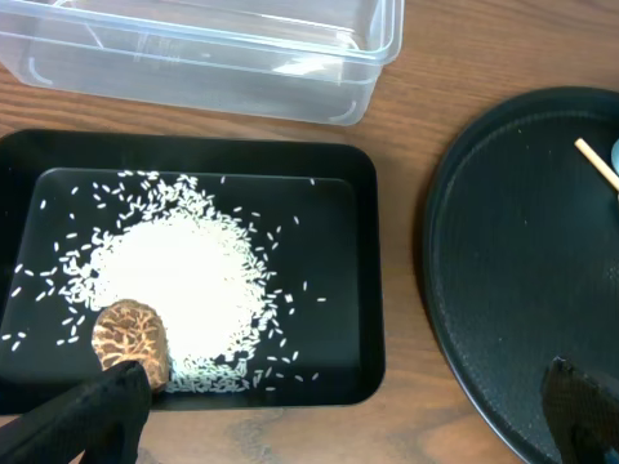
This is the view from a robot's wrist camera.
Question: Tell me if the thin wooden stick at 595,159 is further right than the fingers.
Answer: yes

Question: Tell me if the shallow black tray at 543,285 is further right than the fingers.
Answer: yes

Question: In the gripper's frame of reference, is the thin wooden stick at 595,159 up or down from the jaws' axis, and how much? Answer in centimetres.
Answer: down: 3.7cm

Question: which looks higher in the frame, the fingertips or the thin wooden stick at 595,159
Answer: the thin wooden stick at 595,159

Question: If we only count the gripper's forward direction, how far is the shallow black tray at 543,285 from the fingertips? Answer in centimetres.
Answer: roughly 22.0cm

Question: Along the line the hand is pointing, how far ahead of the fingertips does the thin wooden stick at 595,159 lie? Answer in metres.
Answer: roughly 0.310m

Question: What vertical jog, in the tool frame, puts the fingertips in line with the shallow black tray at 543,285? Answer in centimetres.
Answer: down: 11.9cm

